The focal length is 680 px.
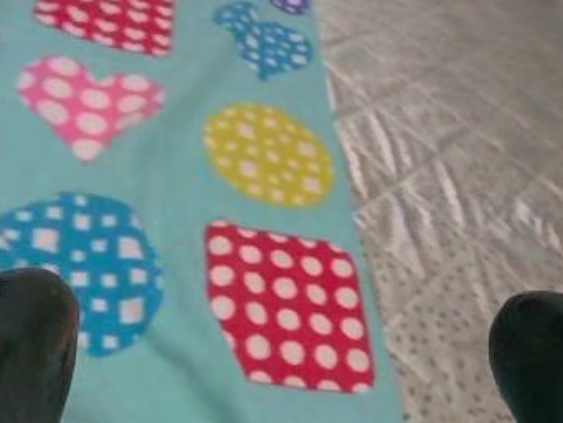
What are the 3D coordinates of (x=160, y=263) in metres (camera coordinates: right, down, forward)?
(-0.091, 0.040, 0.510)

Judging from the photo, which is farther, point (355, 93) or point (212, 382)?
point (355, 93)

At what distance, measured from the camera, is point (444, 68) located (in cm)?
96.1

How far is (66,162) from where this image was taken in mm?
541

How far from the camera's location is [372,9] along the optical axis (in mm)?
991

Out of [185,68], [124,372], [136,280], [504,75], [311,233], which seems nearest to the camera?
[124,372]

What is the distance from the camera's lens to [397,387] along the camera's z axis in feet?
1.758

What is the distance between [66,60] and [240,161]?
18.3 centimetres

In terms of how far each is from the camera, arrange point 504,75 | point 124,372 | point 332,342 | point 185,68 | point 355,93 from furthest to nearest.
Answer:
1. point 504,75
2. point 355,93
3. point 185,68
4. point 332,342
5. point 124,372

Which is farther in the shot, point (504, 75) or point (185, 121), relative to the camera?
point (504, 75)

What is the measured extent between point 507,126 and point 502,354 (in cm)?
87.1

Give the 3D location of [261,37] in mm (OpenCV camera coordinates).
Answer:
(-22, -199, 802)

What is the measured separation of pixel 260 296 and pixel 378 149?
28.6cm

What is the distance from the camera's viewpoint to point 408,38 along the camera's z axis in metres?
0.974

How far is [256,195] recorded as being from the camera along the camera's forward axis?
24.11 inches

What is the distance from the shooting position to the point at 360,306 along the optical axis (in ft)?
1.887

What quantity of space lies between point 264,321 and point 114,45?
32.8 centimetres

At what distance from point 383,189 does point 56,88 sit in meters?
0.335

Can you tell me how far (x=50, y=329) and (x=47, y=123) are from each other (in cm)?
51.1

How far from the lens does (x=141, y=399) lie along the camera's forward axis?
0.425 m

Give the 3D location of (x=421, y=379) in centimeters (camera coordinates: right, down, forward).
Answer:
(11.7, 14.0, 55.6)

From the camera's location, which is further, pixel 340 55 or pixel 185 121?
pixel 340 55

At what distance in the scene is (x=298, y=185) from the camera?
2.126 feet
